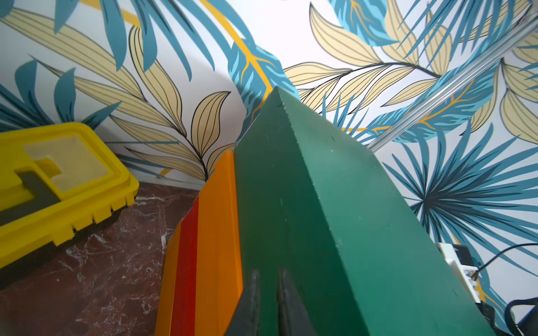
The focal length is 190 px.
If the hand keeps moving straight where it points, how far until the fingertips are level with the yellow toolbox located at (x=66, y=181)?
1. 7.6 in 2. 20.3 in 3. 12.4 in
1
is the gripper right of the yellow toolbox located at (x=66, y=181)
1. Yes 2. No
1
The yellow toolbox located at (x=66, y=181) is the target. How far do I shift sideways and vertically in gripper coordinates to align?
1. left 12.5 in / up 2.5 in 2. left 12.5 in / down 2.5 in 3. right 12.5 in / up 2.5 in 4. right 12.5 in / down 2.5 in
2
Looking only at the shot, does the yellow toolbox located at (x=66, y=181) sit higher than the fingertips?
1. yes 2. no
1
